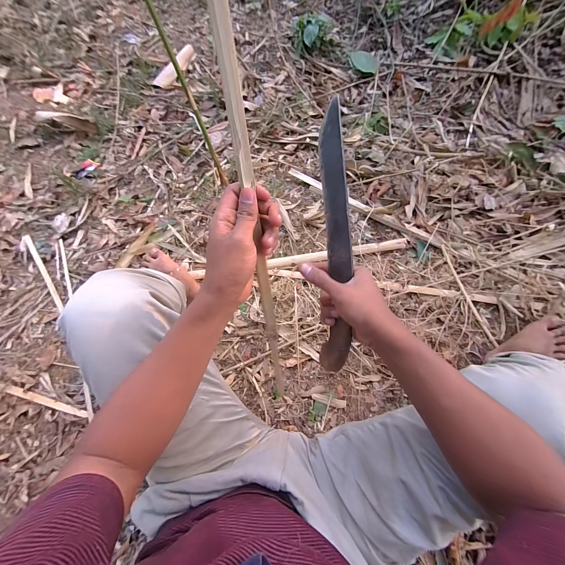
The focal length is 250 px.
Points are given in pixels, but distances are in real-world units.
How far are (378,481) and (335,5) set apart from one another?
232.1cm

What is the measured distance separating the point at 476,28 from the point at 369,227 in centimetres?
121.9

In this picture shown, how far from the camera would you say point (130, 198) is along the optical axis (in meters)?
0.937

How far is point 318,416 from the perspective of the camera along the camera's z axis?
59.5cm

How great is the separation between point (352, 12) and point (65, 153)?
1741 mm

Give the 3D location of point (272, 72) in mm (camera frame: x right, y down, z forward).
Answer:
(-50, -1069, 1262)

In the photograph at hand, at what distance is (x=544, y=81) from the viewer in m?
1.058

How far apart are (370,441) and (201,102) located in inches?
55.65

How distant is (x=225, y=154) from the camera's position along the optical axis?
1.020 m

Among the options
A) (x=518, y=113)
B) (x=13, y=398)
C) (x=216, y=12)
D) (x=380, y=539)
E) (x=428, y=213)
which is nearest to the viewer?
(x=216, y=12)

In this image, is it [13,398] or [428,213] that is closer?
[13,398]

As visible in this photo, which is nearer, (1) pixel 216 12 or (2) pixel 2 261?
(1) pixel 216 12

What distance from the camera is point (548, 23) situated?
1126mm

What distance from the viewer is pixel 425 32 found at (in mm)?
1293

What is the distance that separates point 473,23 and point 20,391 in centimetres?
223.0

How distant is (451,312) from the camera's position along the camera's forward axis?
0.689m

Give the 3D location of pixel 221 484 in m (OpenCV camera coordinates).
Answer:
(-0.085, 0.280, 0.343)

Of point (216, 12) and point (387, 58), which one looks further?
point (387, 58)

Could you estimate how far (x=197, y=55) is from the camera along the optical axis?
52.14 inches

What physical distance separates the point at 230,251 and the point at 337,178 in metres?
0.173

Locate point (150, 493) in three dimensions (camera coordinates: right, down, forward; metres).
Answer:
(-0.198, 0.317, 0.371)

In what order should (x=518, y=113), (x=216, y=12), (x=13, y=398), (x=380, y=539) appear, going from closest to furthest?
(x=216, y=12) < (x=380, y=539) < (x=13, y=398) < (x=518, y=113)

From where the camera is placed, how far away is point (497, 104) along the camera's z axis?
1.033 meters
